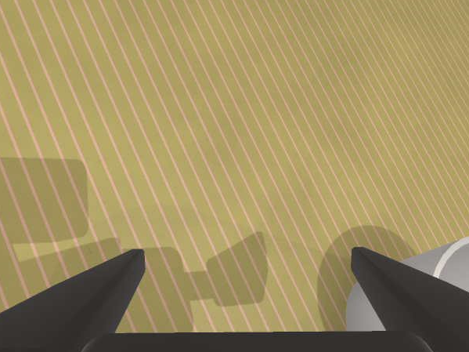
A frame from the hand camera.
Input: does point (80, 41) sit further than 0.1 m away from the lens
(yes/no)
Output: yes
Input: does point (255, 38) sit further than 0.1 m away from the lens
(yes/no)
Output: yes
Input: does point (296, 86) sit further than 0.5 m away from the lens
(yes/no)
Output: no
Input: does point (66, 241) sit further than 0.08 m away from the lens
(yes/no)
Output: yes
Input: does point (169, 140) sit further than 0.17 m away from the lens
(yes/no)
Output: yes
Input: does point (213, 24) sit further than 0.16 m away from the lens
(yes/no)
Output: yes
